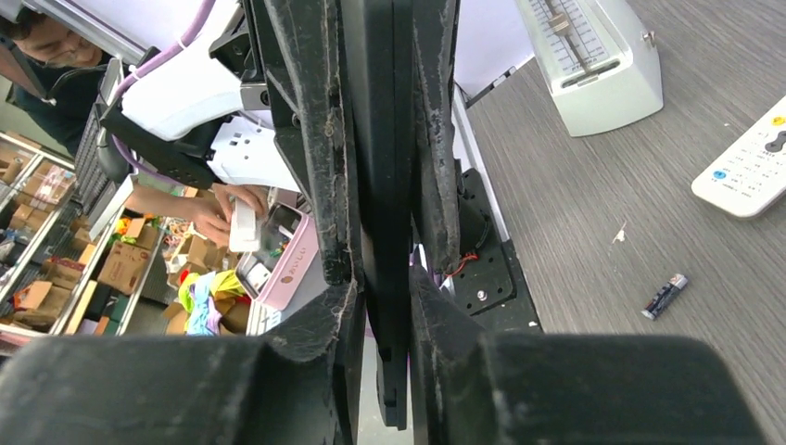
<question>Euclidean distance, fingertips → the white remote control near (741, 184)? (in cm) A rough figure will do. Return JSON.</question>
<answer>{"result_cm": 30}</answer>
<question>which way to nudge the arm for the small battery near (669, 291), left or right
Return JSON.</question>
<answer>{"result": "right"}</answer>
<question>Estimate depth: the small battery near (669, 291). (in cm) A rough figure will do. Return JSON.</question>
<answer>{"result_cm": 31}</answer>
